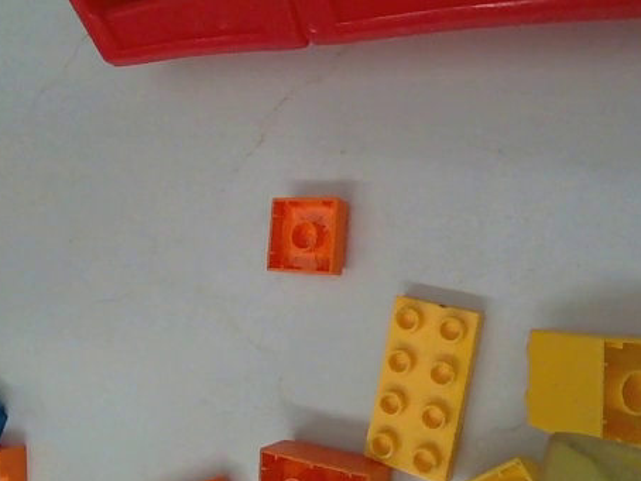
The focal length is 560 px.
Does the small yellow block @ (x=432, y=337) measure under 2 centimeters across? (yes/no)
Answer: no
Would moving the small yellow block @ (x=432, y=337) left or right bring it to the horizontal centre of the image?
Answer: left
